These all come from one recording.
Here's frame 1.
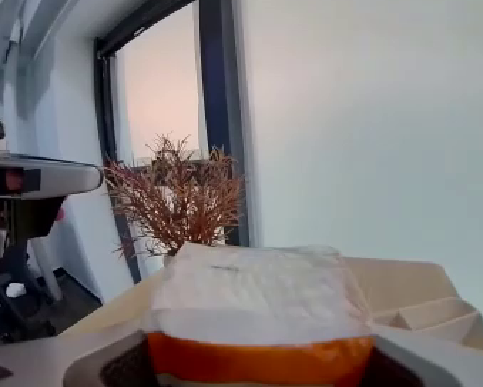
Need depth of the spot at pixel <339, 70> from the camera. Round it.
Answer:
0.61 m.
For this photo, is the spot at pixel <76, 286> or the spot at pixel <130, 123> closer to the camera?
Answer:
The spot at pixel <130, 123>.
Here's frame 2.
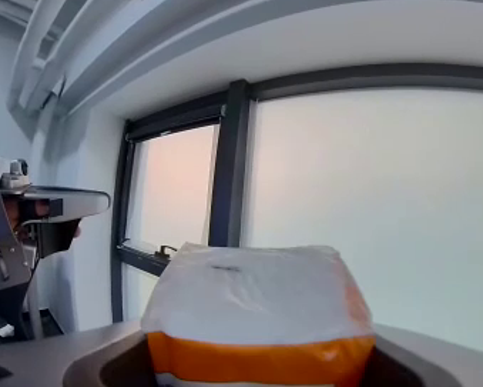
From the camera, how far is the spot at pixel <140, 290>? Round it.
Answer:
1.26 m.
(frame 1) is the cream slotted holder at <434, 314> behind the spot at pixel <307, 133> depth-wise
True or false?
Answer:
False.
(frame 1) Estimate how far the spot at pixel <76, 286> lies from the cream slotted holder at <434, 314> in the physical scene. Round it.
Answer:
2.39 m.
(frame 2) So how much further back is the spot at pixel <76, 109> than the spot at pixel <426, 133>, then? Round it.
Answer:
0.90 m.
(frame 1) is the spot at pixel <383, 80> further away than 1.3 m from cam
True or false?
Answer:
False.
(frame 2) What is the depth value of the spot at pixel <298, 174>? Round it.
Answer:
0.81 m.
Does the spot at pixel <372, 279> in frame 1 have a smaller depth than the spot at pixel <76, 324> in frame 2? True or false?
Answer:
True.
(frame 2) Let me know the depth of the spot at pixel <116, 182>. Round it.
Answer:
1.37 m.
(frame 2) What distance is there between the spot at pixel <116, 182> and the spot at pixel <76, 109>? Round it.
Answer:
0.76 m.
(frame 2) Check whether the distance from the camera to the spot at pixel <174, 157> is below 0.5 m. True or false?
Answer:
False.
